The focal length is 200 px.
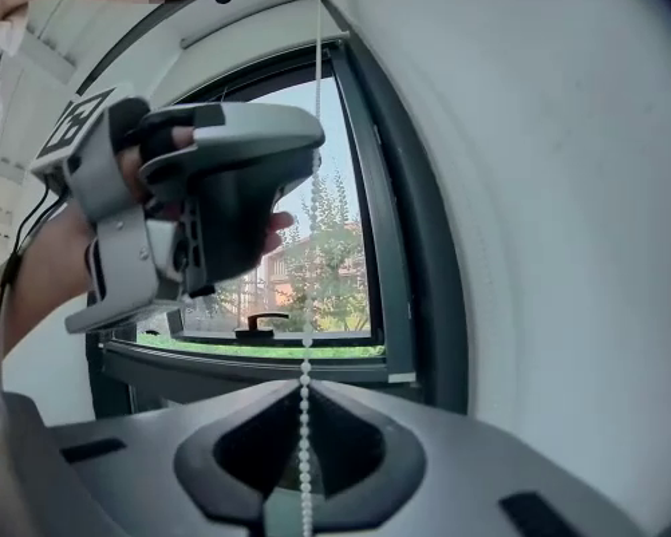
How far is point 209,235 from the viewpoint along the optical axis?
0.122 meters

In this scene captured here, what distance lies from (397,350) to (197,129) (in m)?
0.273

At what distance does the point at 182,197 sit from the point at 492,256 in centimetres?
23.3

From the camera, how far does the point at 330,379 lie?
0.227 meters

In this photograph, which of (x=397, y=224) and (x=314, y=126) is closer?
(x=314, y=126)

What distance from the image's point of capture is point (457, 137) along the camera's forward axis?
0.164m

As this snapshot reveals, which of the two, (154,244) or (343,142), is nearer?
(154,244)

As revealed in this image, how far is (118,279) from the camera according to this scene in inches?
2.80

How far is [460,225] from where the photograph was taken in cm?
19.6

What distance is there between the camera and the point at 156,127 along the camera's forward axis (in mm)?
85

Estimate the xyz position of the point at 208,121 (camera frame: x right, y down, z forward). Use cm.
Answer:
(-7.4, -9.2, 9.4)

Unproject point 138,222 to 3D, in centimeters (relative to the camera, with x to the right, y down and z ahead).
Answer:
(-10.6, -2.7, 7.9)

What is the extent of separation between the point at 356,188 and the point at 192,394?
53.4cm

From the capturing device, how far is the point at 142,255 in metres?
0.079

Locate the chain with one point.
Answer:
(306,386)

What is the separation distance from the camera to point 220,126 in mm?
96

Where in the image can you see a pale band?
(267,22)

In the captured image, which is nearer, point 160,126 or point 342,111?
point 160,126

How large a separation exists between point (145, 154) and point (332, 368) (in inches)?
10.88
